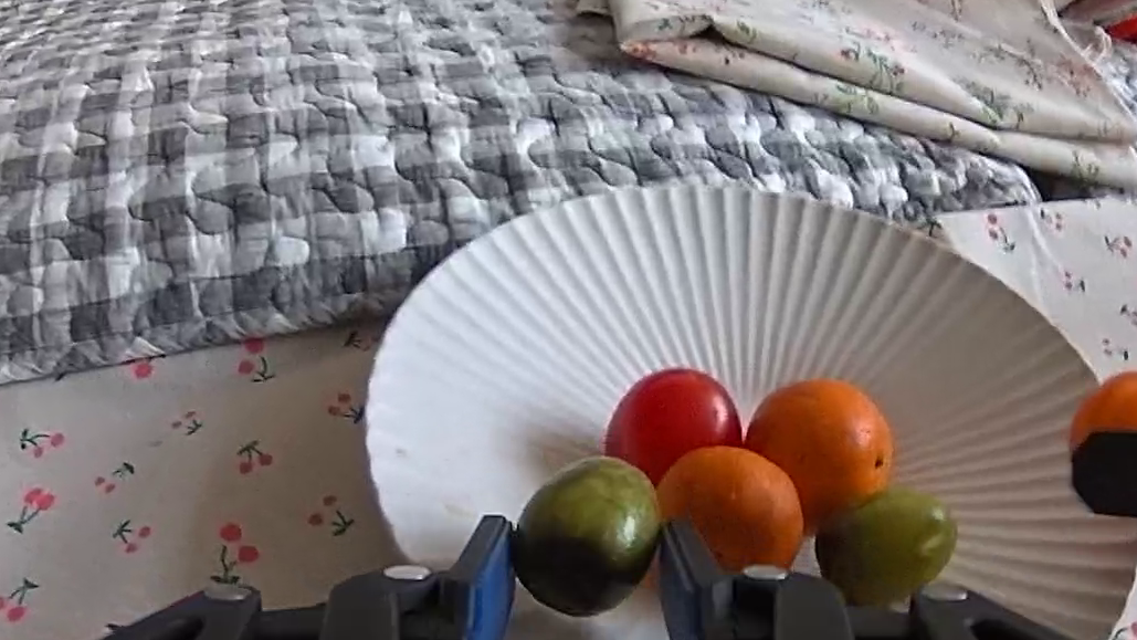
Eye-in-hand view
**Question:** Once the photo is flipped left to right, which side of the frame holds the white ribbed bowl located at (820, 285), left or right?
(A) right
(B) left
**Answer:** B

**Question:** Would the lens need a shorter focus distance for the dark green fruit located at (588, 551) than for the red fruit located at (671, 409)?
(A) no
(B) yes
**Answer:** B

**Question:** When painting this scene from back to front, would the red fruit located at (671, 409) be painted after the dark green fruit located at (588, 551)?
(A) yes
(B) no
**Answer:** B

